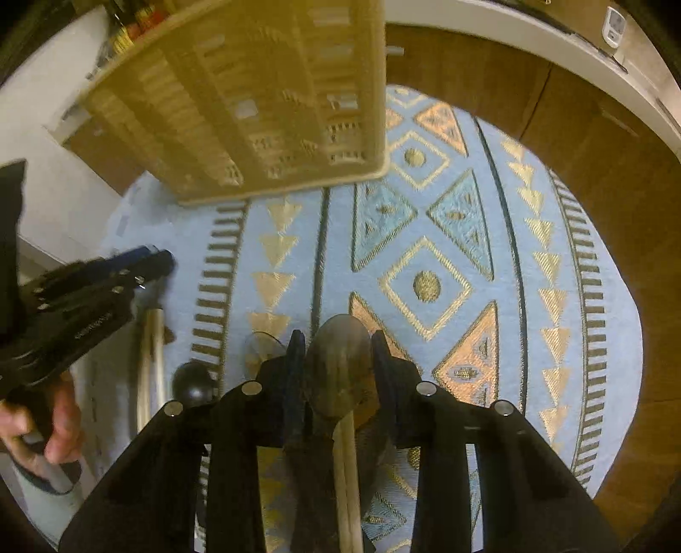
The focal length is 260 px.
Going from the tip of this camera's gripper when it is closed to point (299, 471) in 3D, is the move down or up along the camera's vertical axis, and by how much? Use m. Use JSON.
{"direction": "down", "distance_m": 0.076}

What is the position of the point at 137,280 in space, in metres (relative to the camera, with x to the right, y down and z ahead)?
(-0.123, 0.002, 0.125)

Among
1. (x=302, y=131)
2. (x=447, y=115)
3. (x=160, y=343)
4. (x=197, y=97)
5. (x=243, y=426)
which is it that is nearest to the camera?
(x=243, y=426)

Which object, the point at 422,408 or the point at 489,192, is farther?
the point at 489,192

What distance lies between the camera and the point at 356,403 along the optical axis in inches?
4.81

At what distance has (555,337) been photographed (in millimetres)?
122

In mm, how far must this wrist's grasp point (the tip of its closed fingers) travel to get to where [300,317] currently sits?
34

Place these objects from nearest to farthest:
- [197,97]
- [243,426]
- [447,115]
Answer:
[243,426] < [197,97] < [447,115]

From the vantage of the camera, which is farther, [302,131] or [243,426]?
[302,131]

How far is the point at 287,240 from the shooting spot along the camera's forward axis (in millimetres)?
168

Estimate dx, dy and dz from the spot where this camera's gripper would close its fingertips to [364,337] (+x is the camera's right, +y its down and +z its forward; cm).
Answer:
(1.2, -0.5, 0.4)

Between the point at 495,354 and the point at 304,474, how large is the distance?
130 mm

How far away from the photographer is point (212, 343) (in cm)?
15.3

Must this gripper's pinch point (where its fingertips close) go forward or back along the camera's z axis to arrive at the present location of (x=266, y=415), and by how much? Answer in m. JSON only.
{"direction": "back", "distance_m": 0.059}

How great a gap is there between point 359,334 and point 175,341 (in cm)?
13.1

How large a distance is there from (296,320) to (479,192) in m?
0.152

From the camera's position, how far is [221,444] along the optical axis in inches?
2.12

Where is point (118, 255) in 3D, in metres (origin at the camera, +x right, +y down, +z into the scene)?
(-0.165, -0.016, 0.144)

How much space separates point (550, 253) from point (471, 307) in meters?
0.079

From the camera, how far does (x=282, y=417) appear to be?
6.9 centimetres

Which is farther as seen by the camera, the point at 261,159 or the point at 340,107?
the point at 261,159

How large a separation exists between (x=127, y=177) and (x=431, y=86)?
0.426 meters

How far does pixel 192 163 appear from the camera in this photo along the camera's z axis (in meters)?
0.147

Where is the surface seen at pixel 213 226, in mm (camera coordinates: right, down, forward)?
(-96, -38, 183)

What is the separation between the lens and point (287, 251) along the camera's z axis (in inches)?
6.54

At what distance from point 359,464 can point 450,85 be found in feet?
1.421

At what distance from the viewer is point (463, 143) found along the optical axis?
177mm
